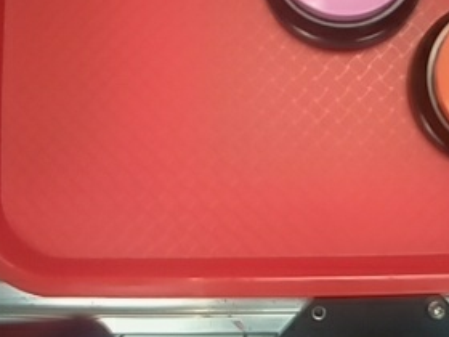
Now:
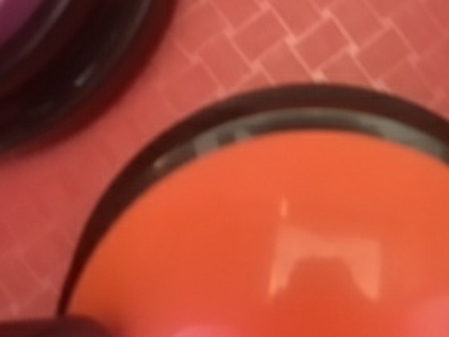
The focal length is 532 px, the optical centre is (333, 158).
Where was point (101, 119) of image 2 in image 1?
[404, 28]
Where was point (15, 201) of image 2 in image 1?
[378, 59]
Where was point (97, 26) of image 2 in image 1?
out of view
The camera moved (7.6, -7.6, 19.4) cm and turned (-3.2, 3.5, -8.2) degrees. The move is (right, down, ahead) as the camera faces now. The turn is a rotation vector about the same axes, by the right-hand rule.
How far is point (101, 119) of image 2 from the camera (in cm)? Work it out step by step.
In image 1: (404, 28)
Lens distortion: small
With the camera's turn undone = (404, 28) rotated by (3.2, -3.5, 8.2) degrees = (392, 7)
Shift in x = 392 − 101 = 291 px
Pixels from centre = 392 − 333 = 59 px
Depth = (focal length × move right − pixels from centre × move ahead) ÷ shift = (532 × 7.6 − 59 × 19.4) ÷ 291 = (4043.2 − 1144.6) ÷ 291 = 2898.6 ÷ 291 = 10.0 cm
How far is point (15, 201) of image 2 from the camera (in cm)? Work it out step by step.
In image 1: (378, 59)
Lens distortion: too large to triangulate
Depth ≈ 9.8 cm
